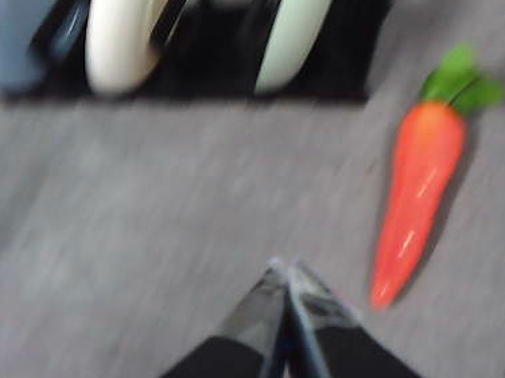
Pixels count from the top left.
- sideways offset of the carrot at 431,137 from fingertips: right: 3.7 inches
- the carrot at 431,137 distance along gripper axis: 10.1 inches
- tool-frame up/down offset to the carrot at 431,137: down: 2.1 inches
